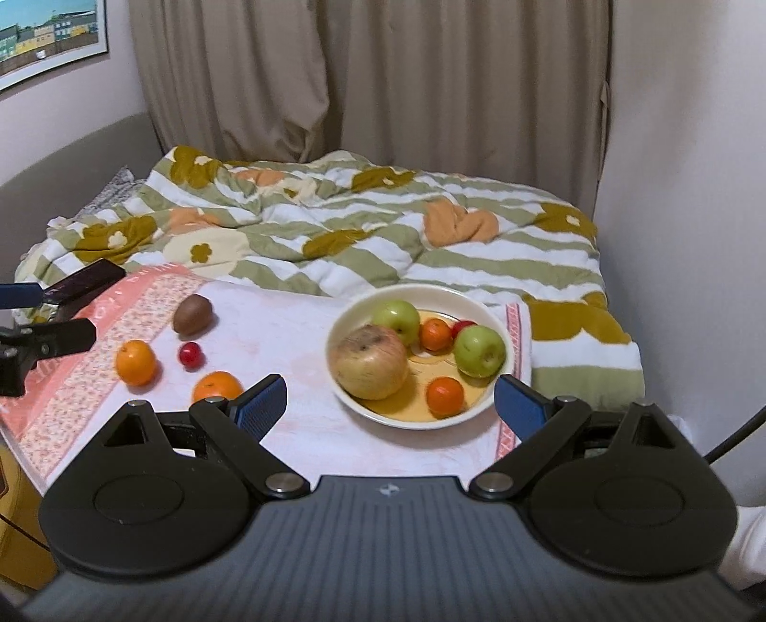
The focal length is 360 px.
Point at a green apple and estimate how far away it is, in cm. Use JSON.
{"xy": [479, 348], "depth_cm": 33.8}
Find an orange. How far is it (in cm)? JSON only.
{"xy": [445, 394], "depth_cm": 31.7}
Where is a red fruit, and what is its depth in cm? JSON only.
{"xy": [190, 353], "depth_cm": 37.4}
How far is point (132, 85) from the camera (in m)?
1.260
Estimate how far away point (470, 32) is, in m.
1.039
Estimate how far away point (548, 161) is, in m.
1.314
